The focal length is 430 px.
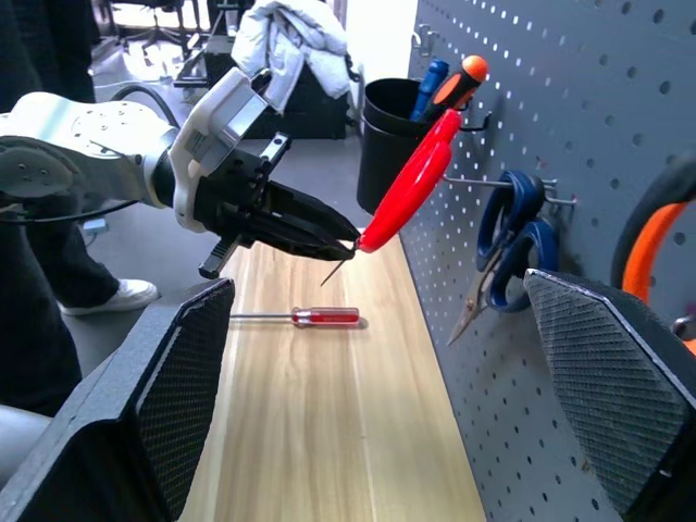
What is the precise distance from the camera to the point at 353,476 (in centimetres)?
39.0

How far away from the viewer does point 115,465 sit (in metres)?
0.060

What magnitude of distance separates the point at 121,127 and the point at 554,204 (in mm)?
305

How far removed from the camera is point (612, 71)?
213 millimetres

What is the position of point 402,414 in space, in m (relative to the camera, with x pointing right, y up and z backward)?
(0.062, -0.161, -0.443)

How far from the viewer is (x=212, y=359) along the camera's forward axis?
88mm

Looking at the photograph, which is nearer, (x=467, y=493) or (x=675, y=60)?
(x=675, y=60)

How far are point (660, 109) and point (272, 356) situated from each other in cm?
42.1

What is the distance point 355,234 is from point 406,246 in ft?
1.100

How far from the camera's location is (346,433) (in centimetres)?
42.5

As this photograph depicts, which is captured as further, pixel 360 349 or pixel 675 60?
pixel 360 349

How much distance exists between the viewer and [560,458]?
267mm

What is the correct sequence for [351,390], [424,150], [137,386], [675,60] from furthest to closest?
[351,390] > [424,150] > [675,60] > [137,386]

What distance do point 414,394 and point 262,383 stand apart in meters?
0.165

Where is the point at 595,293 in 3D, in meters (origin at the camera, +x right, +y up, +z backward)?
(0.047, -0.006, -0.080)

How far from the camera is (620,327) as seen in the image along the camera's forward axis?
0.233 ft

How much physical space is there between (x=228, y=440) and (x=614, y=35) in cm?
42.8

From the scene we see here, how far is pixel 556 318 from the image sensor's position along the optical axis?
9.3 cm

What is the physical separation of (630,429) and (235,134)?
246mm

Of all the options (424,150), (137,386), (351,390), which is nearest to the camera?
(137,386)

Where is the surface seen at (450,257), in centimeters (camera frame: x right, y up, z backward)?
(11.8, 0.2, -47.0)

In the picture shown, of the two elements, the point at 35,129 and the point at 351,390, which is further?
the point at 351,390

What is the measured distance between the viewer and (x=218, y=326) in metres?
0.093
